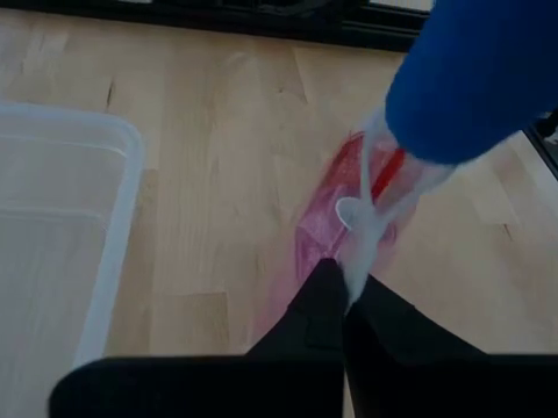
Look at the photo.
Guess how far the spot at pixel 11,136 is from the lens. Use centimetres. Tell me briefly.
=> Depth: 22.2 cm.
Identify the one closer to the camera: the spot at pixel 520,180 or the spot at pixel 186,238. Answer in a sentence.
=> It's the spot at pixel 186,238.
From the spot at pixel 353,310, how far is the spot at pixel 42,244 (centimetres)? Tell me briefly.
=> Somewhere around 22.6 cm.
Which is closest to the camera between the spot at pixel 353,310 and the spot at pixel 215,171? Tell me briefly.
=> Closer: the spot at pixel 353,310
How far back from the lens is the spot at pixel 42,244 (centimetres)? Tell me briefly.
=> Looks like 24.0 cm.
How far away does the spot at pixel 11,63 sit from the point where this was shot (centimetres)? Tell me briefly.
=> Roughly 32.8 cm.
